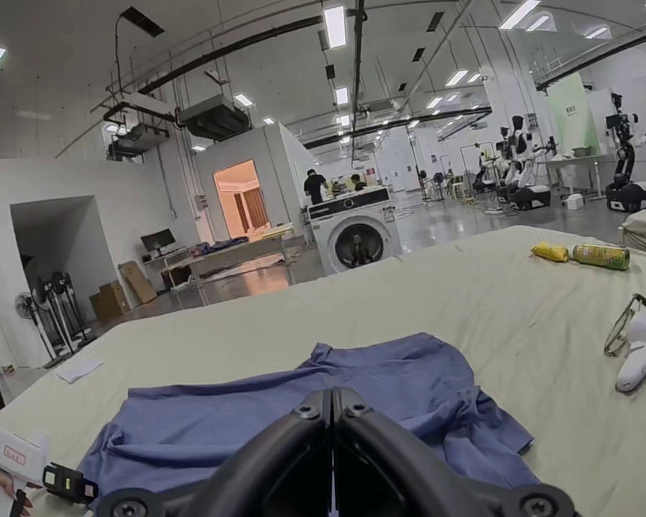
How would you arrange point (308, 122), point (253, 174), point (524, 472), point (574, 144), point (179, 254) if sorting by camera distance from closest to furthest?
point (524, 472)
point (574, 144)
point (179, 254)
point (253, 174)
point (308, 122)

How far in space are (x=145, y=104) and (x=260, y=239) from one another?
412.6 centimetres

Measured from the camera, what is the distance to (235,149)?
677.3 centimetres

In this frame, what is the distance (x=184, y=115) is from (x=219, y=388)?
6.29 meters

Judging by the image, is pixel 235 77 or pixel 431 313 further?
pixel 235 77

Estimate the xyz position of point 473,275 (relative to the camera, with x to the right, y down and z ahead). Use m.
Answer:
(0.398, 0.044, 0.702)

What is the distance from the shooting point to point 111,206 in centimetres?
483.8

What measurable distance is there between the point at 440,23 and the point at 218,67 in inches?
250.99

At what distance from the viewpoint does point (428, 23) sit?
6.10 meters

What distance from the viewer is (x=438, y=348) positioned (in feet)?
1.43

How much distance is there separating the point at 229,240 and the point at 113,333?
1.14 meters

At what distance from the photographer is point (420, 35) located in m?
6.75

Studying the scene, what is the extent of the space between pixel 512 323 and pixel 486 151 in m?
8.22

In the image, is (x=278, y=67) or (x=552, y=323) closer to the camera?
(x=552, y=323)

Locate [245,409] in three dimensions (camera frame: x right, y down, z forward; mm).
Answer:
(-131, 249, 432)

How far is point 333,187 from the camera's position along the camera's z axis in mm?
6582

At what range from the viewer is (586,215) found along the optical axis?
8.844ft

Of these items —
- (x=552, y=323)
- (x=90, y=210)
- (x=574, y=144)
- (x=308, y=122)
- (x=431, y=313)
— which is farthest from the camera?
(x=308, y=122)

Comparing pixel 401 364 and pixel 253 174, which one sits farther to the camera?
pixel 253 174

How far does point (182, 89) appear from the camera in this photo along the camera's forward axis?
606.6cm

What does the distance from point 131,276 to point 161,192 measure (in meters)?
2.42

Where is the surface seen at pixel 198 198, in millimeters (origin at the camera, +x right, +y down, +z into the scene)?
(-3087, -1482, 6747)

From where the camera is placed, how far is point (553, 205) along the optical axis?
378.9 centimetres
